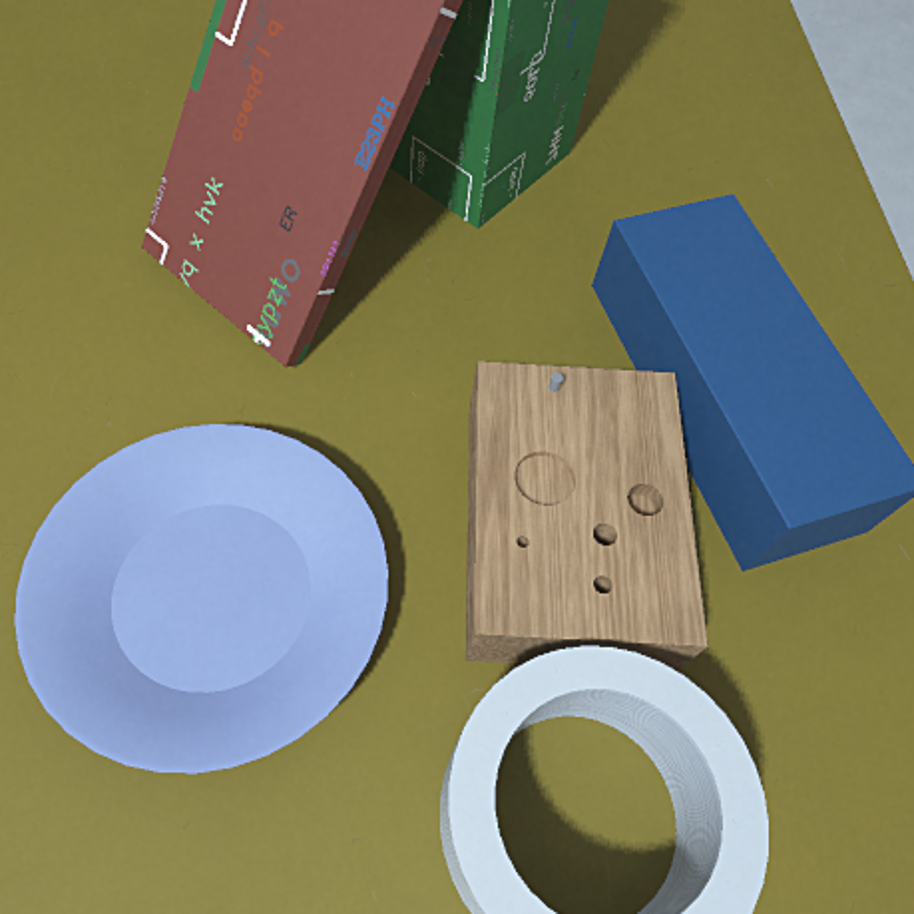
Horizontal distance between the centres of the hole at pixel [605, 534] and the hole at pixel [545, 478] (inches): 1.3
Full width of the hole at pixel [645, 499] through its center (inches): 0.6
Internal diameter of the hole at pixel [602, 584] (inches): 0.3
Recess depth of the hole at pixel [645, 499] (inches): 0.4
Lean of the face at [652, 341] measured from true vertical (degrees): 0
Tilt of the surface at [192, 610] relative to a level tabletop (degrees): 0
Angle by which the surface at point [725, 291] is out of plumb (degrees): 90
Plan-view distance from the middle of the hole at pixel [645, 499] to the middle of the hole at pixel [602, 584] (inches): 1.7
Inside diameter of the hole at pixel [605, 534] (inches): 0.4
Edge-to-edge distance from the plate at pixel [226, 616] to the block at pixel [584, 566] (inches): 1.3
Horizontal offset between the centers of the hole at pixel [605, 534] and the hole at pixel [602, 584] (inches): 0.8
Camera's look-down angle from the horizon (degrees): 61
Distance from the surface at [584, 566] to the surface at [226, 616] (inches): 5.8
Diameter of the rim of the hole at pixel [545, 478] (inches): 1.0
